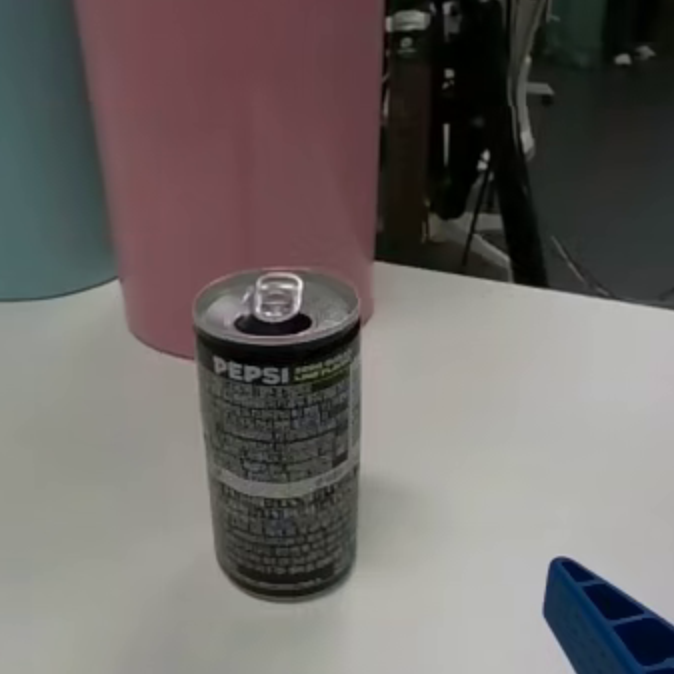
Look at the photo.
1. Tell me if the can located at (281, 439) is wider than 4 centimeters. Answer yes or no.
Yes.
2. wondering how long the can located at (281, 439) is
11.3 centimeters.
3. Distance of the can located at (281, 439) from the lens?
23.7 centimeters.
